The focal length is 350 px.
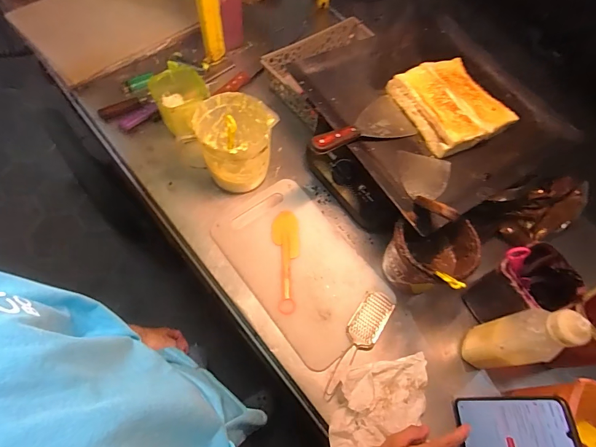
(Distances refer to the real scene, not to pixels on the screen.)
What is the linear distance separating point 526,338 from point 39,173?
1.937 metres

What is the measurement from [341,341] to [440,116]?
40.9cm

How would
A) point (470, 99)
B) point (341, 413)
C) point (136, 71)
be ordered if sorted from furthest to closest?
point (136, 71) → point (470, 99) → point (341, 413)

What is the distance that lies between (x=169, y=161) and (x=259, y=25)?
525 mm

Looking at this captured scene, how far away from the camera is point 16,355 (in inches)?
8.08

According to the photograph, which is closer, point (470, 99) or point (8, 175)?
point (470, 99)

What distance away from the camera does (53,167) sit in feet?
5.344

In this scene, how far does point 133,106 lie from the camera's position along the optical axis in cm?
74.9

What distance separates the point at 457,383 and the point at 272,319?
1.064ft

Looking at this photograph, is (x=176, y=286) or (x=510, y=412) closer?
(x=510, y=412)

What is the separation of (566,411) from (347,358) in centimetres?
28.5

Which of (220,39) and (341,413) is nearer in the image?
(341,413)

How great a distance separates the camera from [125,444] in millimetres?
218

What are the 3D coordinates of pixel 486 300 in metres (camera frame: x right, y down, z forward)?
(0.329, 0.134, 0.612)

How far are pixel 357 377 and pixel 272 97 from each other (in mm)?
627

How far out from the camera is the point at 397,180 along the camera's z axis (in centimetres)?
56.9

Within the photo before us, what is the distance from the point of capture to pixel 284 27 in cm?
98.6

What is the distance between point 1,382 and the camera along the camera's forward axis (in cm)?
18.7

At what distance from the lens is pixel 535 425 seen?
44.2cm

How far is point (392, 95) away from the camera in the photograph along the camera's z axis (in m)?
0.636

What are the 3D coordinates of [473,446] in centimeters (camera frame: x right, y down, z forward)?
(25.7, 32.8, 51.5)

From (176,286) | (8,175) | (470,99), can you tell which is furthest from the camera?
(8,175)

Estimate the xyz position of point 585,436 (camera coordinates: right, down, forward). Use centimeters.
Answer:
(38.9, 28.8, 47.5)
